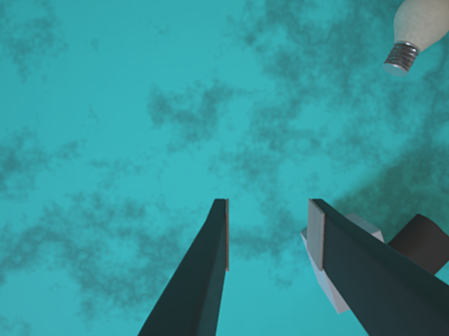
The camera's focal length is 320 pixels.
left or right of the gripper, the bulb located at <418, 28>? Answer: I'd say right.
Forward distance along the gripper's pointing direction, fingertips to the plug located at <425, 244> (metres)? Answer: The plug located at <425, 244>: 0.07 metres.
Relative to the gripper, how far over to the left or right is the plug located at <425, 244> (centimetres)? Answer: That's 12 centimetres right.
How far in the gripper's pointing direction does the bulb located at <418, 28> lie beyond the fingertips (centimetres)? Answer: Estimated 7 centimetres.
